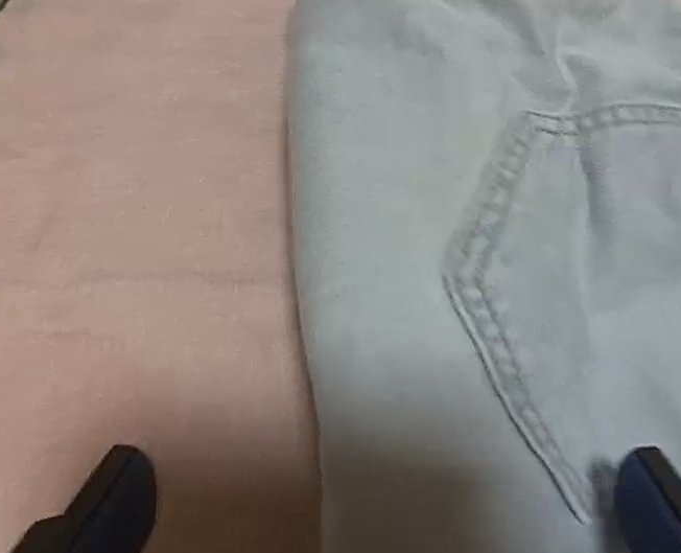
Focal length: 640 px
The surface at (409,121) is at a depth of 138 mm.
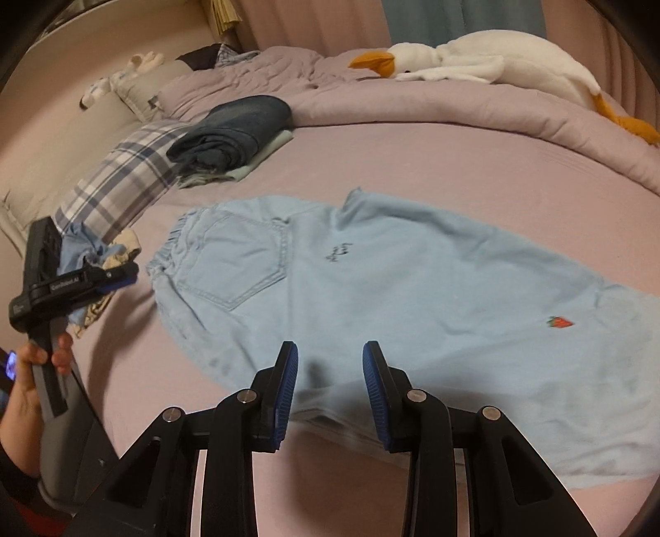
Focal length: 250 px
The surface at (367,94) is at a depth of 378 mm.
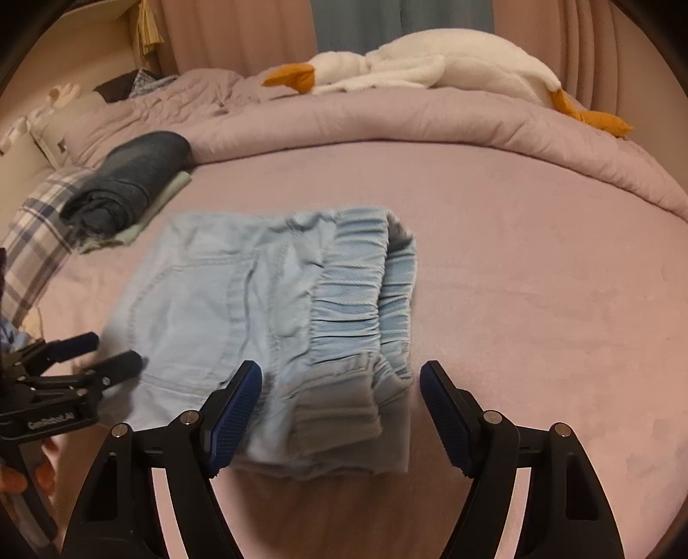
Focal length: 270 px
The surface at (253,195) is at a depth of 305 mm.
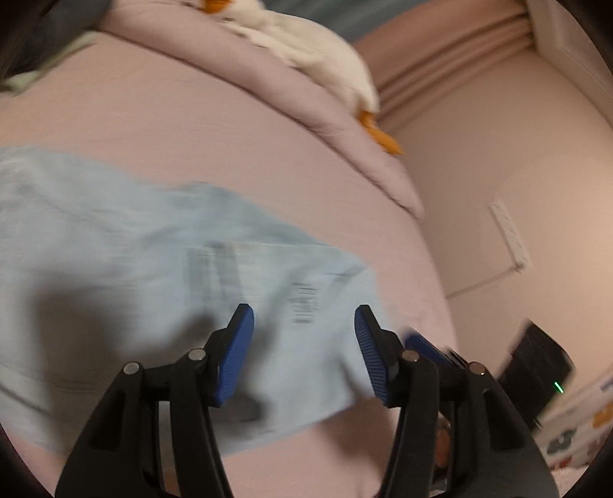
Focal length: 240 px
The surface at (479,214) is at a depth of 1039 mm.
